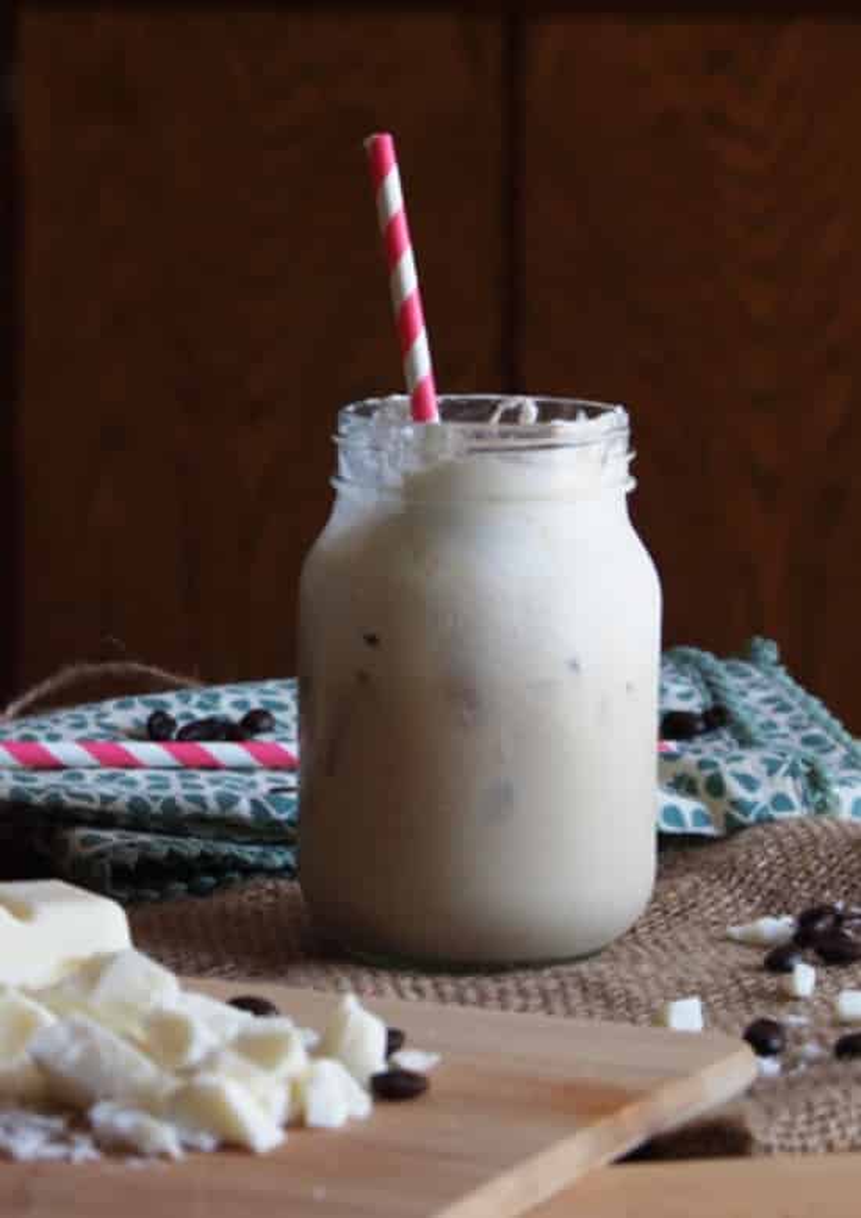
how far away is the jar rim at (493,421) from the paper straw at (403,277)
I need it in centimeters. 3.9
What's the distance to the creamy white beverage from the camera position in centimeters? 94.2
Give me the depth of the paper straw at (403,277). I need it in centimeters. 96.8
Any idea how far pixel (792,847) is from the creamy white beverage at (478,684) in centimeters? 13.7
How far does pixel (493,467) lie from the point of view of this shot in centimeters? 94.4
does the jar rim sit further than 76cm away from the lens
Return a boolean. True
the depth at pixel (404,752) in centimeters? 94.4
